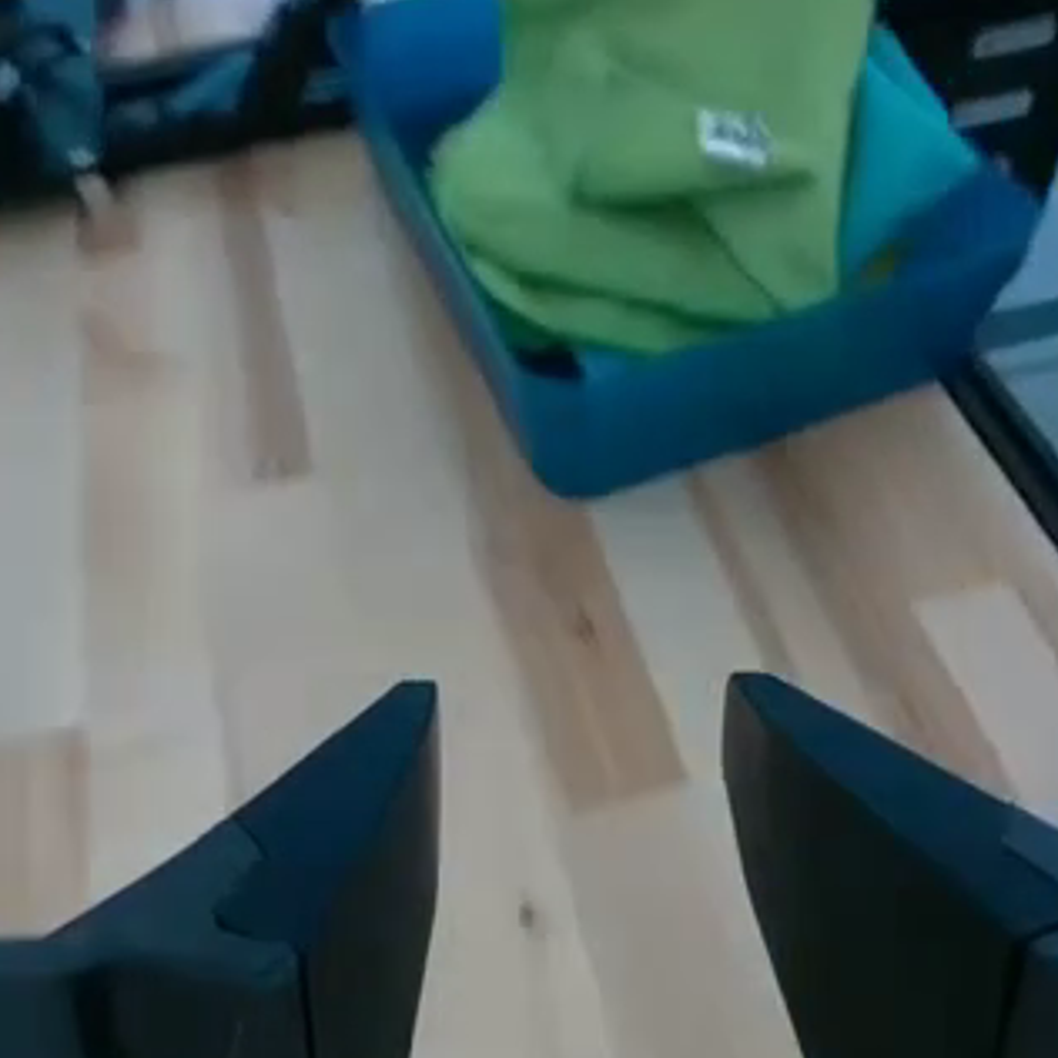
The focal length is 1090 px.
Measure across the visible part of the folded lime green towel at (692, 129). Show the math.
Physical span: about 13.9 cm
Edges: (488, 99), (849, 153)
Apparent span = sqrt((849 - 488)^2 + (153 - 99)^2) = 365 px
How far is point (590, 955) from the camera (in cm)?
28.8
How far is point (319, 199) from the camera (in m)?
0.501
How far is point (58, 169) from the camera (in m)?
0.498
